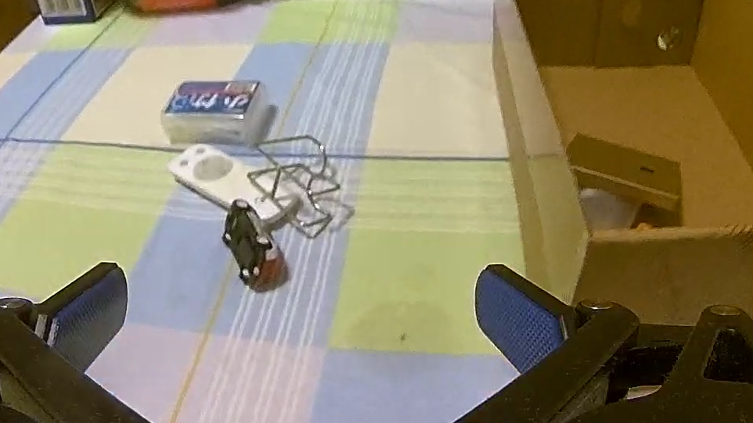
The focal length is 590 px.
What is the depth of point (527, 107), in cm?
32.7
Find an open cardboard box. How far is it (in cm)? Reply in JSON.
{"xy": [717, 122], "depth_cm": 41.2}
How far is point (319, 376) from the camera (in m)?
0.306
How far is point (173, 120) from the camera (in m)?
0.485
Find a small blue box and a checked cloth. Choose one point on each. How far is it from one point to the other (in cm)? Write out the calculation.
Small blue box: pixel (216, 108), depth ≈ 48.0 cm
Checked cloth: pixel (145, 239), depth ≈ 41.1 cm
Offset across the image ≈ 10.7 cm
Depth offset = 48.0 - 41.1 = 6.9 cm
Straight-line distance = sqrt(offset across the image^2 + depth offset^2) = sqrt(10.7^2 + 6.9^2) = 12.7 cm
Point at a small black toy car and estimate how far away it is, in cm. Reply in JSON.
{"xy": [253, 243], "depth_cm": 36.4}
